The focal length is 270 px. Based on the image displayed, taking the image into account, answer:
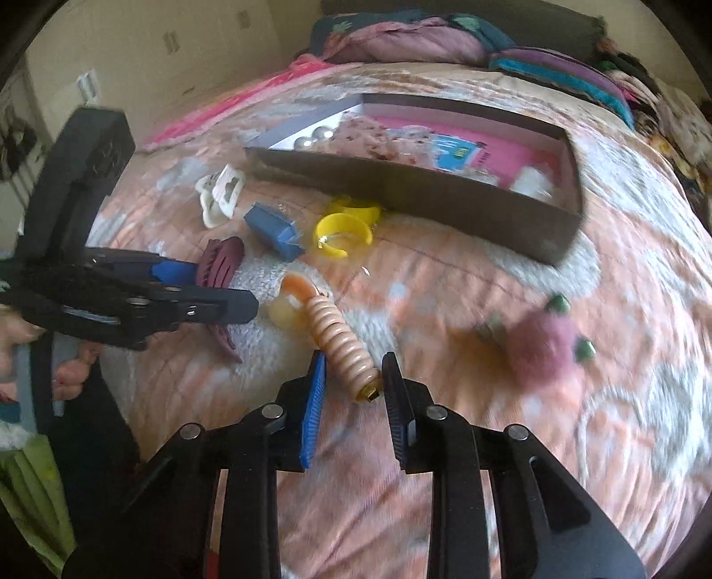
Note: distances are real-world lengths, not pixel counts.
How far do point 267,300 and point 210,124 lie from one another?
2.225 ft

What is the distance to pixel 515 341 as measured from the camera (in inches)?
4.11

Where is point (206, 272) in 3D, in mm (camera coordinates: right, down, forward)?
(-98, -13, 161)

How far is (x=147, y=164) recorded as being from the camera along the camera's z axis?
1.587 feet

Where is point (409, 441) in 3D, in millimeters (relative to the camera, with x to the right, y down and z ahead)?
(15, 42, 68)

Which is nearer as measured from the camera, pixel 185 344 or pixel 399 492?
pixel 399 492

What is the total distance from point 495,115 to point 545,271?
9.73 inches

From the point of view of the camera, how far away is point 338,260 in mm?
174

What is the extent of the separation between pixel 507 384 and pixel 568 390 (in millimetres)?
36

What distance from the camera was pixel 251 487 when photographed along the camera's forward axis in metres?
0.045

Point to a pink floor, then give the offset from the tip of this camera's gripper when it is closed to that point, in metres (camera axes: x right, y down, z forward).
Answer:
(511,157), offset (0.164, -0.177, 0.098)

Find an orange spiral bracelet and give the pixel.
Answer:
(340, 338)

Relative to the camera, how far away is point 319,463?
0.104 meters

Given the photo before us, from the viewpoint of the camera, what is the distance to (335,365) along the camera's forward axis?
0.116 metres

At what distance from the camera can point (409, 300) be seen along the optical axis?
147mm

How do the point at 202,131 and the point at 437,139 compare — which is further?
the point at 202,131

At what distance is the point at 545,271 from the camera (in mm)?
138

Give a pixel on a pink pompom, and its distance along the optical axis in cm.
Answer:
(545,348), 8.9 cm

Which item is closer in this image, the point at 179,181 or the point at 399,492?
the point at 399,492

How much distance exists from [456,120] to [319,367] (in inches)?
13.62
